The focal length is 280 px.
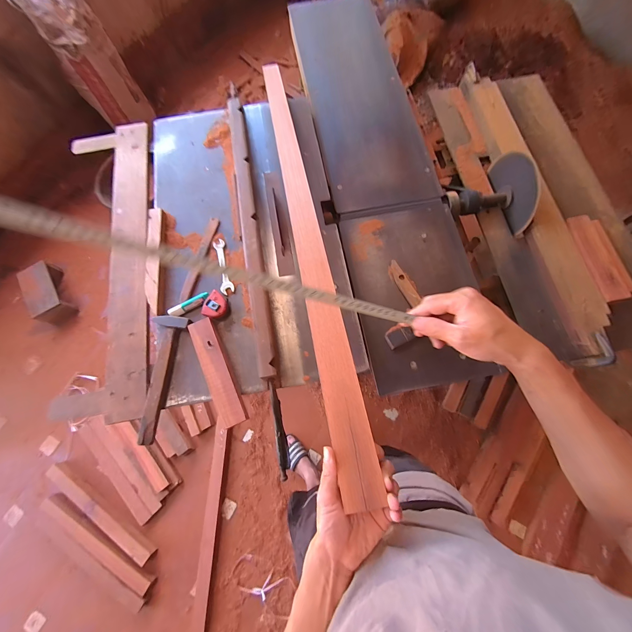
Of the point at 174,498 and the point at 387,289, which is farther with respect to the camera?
the point at 174,498

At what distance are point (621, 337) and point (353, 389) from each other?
41.58 inches

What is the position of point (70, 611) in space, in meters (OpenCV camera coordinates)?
(-0.992, 1.194, 1.126)

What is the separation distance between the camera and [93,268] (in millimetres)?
1677

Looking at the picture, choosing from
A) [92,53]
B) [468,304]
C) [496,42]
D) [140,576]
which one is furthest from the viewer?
[496,42]

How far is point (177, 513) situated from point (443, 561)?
1.368 meters

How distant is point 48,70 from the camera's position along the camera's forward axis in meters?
1.516

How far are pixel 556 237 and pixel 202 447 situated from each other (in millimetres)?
1555

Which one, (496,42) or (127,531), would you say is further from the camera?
(496,42)

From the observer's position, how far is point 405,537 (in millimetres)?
347

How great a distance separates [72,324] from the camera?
1508 millimetres

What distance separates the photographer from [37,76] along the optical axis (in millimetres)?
1501

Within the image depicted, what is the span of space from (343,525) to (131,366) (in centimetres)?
58.6

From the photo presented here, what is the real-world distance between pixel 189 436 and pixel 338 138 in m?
1.390

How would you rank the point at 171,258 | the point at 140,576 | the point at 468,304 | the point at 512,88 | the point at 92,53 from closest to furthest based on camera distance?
the point at 468,304
the point at 171,258
the point at 512,88
the point at 140,576
the point at 92,53

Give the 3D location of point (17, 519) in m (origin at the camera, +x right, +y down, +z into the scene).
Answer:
(-1.314, 0.894, 1.224)

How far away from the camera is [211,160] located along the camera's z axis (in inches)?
33.21

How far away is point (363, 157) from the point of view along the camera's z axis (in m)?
0.866

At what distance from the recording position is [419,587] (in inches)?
10.67

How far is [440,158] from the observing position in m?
1.065

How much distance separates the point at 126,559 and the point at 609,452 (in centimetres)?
163.2

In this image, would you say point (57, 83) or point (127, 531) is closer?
point (127, 531)

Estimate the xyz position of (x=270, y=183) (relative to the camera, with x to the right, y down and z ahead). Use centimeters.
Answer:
(-13.3, -38.3, 80.8)
